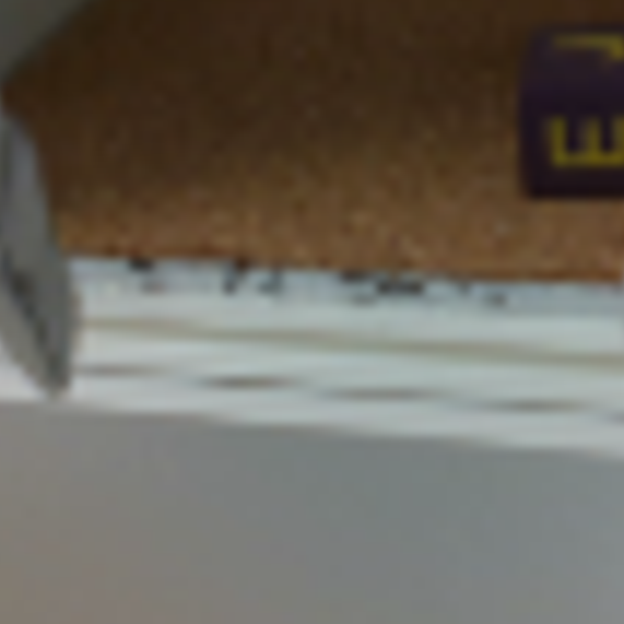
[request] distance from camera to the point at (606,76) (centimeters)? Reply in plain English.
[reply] It's 29.2 centimeters away.
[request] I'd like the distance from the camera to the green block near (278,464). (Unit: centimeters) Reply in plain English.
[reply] I'd need a view that shows the green block, and this one doesn't.
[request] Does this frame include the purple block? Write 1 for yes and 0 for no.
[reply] 1
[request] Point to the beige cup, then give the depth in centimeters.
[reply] No beige cup in view, so I can't say.
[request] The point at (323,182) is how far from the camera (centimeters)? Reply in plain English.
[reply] Its depth is about 32.9 centimeters.
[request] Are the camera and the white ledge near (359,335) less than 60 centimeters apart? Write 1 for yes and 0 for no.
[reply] 1
